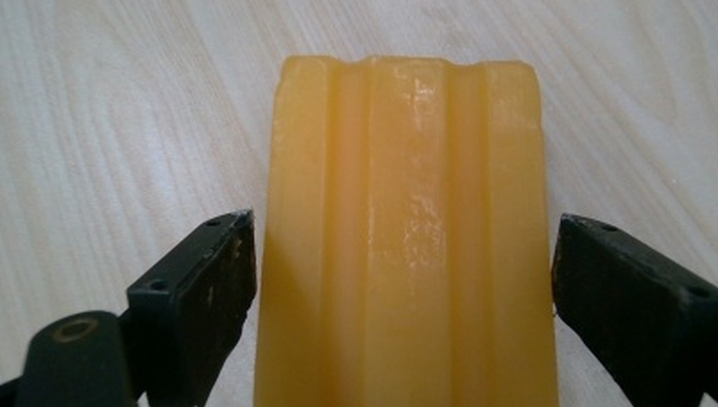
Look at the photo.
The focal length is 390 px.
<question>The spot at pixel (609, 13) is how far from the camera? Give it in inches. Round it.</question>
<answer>5 inches</answer>
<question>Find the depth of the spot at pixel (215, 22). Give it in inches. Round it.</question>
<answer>6 inches</answer>
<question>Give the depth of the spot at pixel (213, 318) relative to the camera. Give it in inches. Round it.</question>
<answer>3 inches</answer>
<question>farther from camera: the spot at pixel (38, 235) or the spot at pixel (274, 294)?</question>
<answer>the spot at pixel (38, 235)</answer>
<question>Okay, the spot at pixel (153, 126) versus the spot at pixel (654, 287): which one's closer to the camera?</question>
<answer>the spot at pixel (654, 287)</answer>
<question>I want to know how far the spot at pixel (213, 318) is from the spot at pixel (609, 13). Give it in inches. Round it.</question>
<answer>6 inches</answer>
